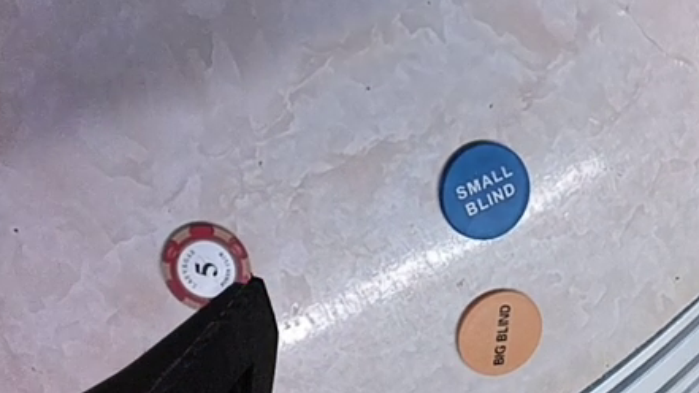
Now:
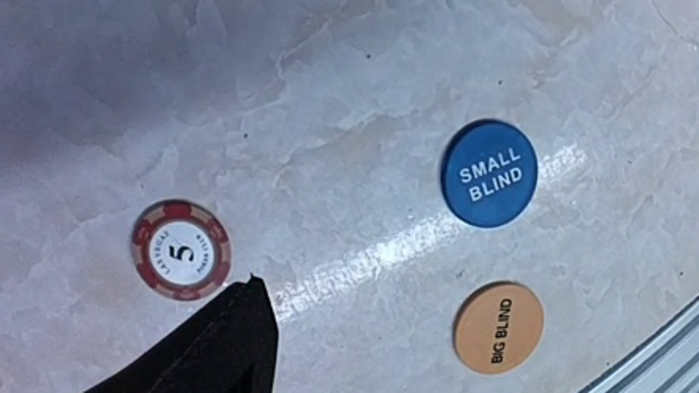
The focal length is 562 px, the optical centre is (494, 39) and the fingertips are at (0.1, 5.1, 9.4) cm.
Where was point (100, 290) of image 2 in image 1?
[134, 304]
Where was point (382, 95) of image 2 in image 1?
[382, 123]
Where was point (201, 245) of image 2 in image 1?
[224, 262]
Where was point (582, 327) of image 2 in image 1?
[580, 330]
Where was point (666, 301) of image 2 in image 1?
[663, 305]
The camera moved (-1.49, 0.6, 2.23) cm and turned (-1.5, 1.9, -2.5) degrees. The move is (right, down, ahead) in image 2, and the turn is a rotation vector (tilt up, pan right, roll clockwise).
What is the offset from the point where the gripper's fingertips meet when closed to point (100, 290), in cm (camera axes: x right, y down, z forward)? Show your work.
In image 1: (134, 304)
Lens distortion: too large to triangulate
Depth by eye ~ 16.3 cm
Right of the camera ~ -15.2 cm
Down from the camera ~ 9.7 cm
From the fingertips = (right, down, depth) - fingertips = (-15.2, 9.7, 16.3) - (0.1, 5.1, 9.4) = (-15.3, 4.6, 6.9) cm
Between the fingers? no
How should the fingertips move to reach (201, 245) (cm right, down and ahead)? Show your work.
In image 1: (224, 262)
Lens distortion: too large to triangulate
Depth by eye ~ 18.5 cm
Right of the camera ~ -11.2 cm
Down from the camera ~ 7.9 cm
From the fingertips = (right, down, depth) - fingertips = (-11.2, 7.9, 18.5) - (0.1, 5.1, 9.4) = (-11.3, 2.8, 9.1) cm
Between the fingers? no
